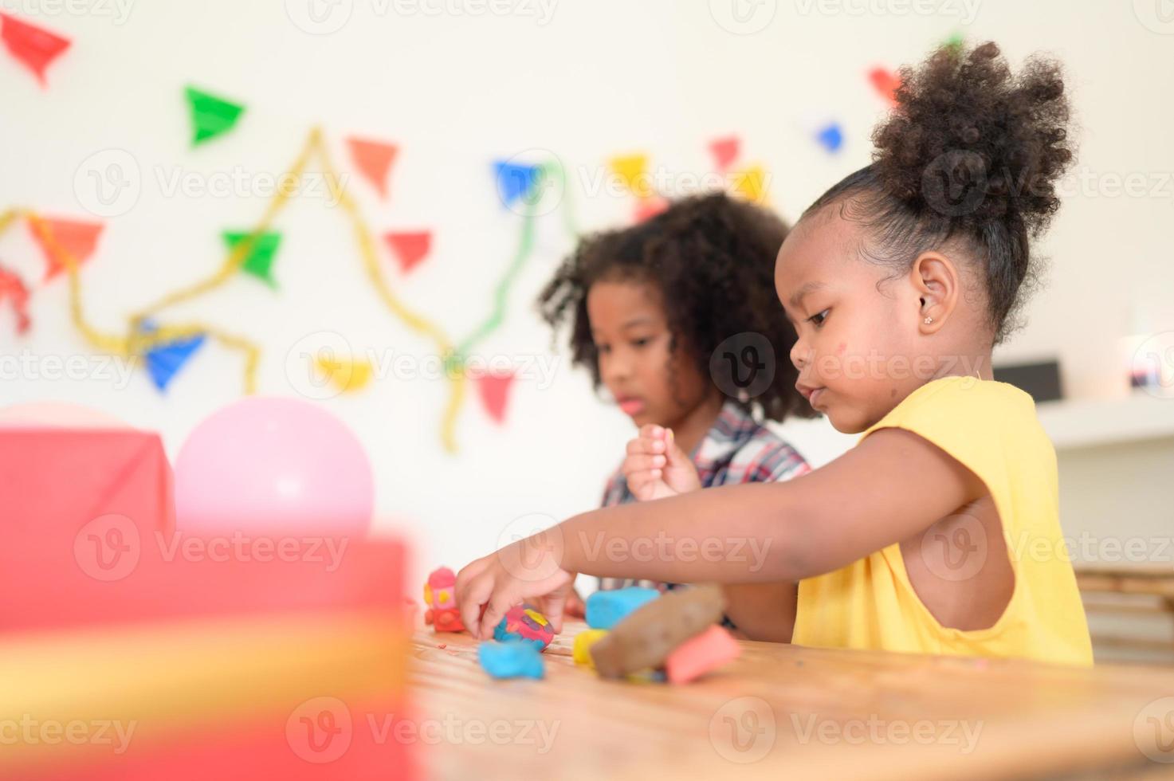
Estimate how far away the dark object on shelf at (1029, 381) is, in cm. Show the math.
Edges: (994, 378), (1061, 370)
Actual span ≈ 16.7 cm
Span in pixels = √((1061 - 994)² + (378 - 370)²) = 67 px
Focal length ≈ 1010 px
Depth = focal length · actual span / span in pixels = 1010 · 16.7 / 67 = 251.7 cm
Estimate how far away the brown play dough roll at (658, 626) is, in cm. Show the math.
Edges: (599, 675), (718, 586)
Actual span ≈ 6.9 cm
Span in pixels = √((718 - 599)² + (675 - 586)²) = 149 px
Depth = focal length · actual span / span in pixels = 1010 · 6.9 / 149 = 46.8 cm
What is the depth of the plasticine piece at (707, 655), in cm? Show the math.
Edges: (666, 677), (735, 637)
Actual span ≈ 3.7 cm
Span in pixels = √((735 - 666)² + (677 - 637)²) = 80 px
Depth = focal length · actual span / span in pixels = 1010 · 3.7 / 80 = 46.7 cm
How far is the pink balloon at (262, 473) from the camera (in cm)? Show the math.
Edges: (174, 465), (370, 465)
Actual span ≈ 24.2 cm
Span in pixels = 370 - 174 = 196 px
Depth = focal length · actual span / span in pixels = 1010 · 24.2 / 196 = 124.7 cm
